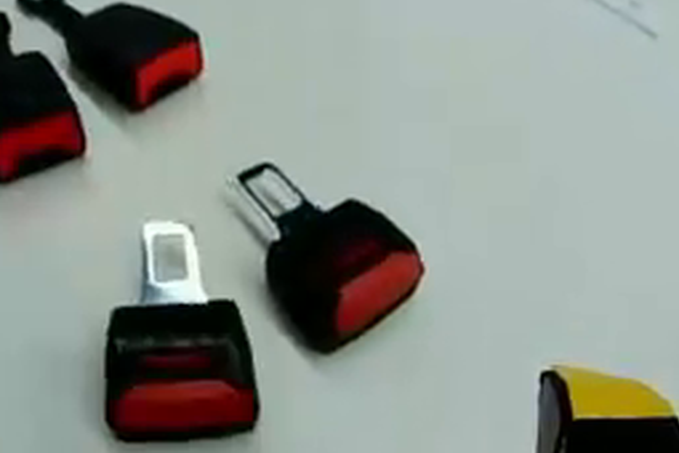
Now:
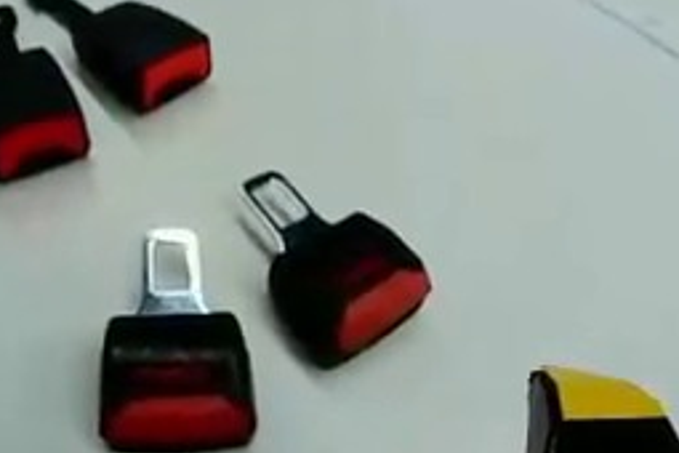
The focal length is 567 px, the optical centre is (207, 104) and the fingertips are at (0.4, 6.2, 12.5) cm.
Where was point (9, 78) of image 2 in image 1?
[4, 82]
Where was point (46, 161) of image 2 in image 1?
[44, 161]
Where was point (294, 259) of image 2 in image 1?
[289, 247]
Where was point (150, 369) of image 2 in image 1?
[153, 356]
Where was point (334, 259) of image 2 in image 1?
[328, 246]
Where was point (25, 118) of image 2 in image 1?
[22, 120]
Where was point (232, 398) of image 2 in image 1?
[235, 384]
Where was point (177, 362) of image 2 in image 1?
[179, 349]
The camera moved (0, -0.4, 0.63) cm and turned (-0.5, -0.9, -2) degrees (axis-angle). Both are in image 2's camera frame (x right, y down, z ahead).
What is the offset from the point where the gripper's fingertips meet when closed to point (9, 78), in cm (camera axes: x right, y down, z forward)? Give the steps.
In image 1: (4, 82)
Lens distortion: small
With the camera's turn undone = (4, 82) rotated by (0.5, 0.9, 2) degrees = (15, 70)
Parallax in y = 70 − 78 = -8 px, too small to triangulate
Depth by eye ≈ 27.9 cm
Right of the camera ≈ -10.2 cm
Down from the camera ≈ -1.3 cm
From the fingertips = (right, down, depth) − fingertips = (-10.2, -1.3, 27.9) − (0.4, 6.2, 12.5) = (-10.6, -7.5, 15.4) cm
Between the fingers? no
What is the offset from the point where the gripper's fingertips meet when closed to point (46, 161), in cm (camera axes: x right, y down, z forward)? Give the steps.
In image 1: (44, 161)
Lens distortion: too large to triangulate
Depth by eye ≈ 26.5 cm
Right of the camera ≈ -7.7 cm
Down from the camera ≈ 2.8 cm
From the fingertips = (right, down, depth) − fingertips = (-7.7, 2.8, 26.5) − (0.4, 6.2, 12.5) = (-8.1, -3.4, 14.0) cm
Between the fingers? no
